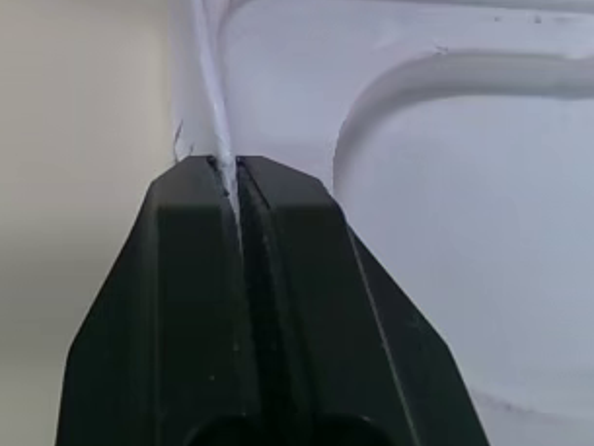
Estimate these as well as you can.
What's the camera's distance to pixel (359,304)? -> Pixel (359,304) has a depth from the camera of 7.0 centimetres.
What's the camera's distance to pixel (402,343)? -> Pixel (402,343) has a depth from the camera of 6.9 centimetres.
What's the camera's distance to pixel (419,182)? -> Pixel (419,182) has a depth from the camera of 11.9 centimetres.
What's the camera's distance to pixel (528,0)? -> Pixel (528,0) has a depth from the camera of 12.8 centimetres.
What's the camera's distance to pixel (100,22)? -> Pixel (100,22) has a depth from the camera of 13.1 centimetres.
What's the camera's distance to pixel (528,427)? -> Pixel (528,427) has a depth from the camera of 10.6 centimetres.
